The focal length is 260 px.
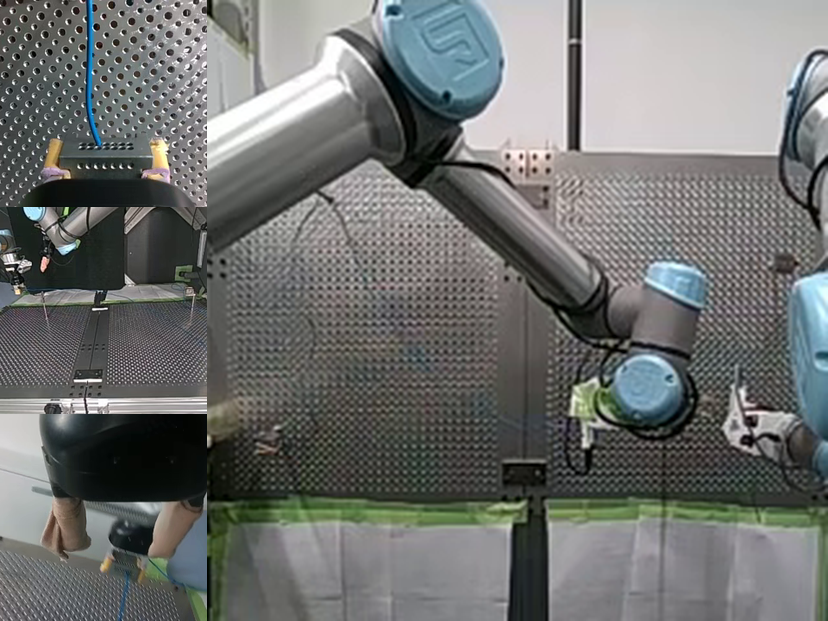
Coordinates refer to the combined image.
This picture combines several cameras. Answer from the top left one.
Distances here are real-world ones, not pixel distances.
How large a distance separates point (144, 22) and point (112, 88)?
0.277ft

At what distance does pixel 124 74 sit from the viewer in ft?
1.038

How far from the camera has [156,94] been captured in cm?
32.3

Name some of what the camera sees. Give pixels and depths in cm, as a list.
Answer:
- connector (103, 163): 11.0 cm

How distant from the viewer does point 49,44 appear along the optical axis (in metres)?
0.309

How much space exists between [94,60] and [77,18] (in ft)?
0.164

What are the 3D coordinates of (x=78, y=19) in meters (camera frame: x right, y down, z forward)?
(-0.028, -0.094, 0.298)

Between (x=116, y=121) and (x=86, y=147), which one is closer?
(x=86, y=147)

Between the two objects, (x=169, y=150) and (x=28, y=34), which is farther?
(x=169, y=150)

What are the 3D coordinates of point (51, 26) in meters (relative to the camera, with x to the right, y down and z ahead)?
(-0.060, -0.088, 0.305)

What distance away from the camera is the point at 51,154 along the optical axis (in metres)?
0.117

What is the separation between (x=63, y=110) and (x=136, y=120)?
0.310ft

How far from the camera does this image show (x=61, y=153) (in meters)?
0.113

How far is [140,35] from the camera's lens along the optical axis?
11.85 inches

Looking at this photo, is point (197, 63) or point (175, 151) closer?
point (197, 63)

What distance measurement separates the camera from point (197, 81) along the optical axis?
31.5 cm

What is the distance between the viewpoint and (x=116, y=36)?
303 millimetres

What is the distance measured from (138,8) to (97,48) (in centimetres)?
6.3
